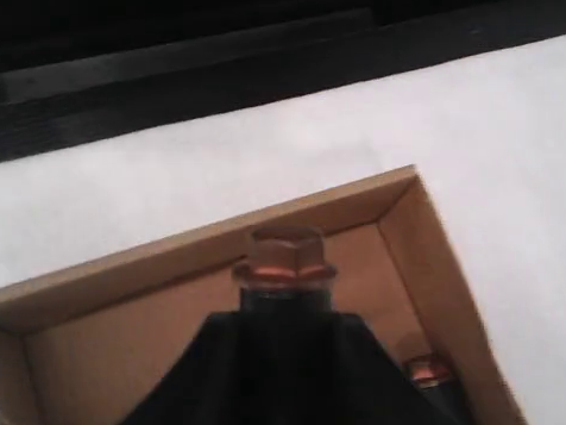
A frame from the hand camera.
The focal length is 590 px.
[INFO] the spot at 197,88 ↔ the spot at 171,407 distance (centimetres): 22.3
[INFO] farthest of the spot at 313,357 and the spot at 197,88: spot at 197,88
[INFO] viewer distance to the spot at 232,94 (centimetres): 28.8
